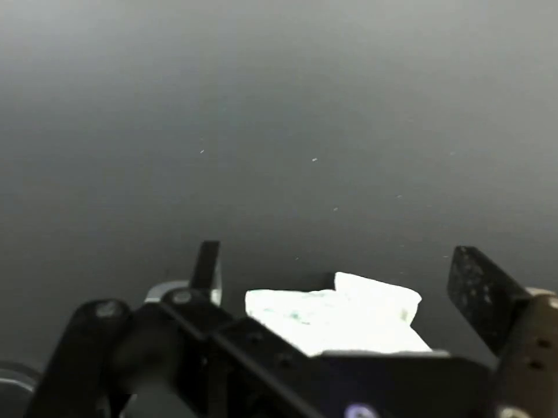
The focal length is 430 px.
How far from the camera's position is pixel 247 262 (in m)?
0.49

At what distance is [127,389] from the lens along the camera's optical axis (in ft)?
0.36

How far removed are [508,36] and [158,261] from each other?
17.26 inches

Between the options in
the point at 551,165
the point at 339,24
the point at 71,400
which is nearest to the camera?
the point at 71,400

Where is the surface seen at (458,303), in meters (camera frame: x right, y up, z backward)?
(0.065, -0.034, -0.158)

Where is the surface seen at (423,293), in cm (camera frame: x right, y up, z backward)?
(16.5, -9.7, -49.7)

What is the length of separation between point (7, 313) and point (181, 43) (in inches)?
15.00

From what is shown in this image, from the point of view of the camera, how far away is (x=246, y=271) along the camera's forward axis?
490 millimetres

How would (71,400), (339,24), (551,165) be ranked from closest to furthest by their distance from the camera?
(71,400)
(339,24)
(551,165)

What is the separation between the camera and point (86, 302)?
20.08 inches

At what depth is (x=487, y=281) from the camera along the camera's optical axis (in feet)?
0.45

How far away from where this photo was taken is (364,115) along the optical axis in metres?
0.45

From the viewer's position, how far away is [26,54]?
433mm

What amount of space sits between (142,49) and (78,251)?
238 mm

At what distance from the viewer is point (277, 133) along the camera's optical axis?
456mm

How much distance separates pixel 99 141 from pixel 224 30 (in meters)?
0.18

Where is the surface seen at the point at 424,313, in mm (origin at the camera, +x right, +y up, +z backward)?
(168, -121, -503)

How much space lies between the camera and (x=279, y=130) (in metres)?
0.46

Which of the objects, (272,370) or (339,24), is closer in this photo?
(272,370)

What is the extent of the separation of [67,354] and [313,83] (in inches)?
15.74

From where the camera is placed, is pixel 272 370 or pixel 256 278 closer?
pixel 272 370

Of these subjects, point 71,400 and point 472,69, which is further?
point 472,69

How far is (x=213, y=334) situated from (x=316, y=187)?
0.38 m
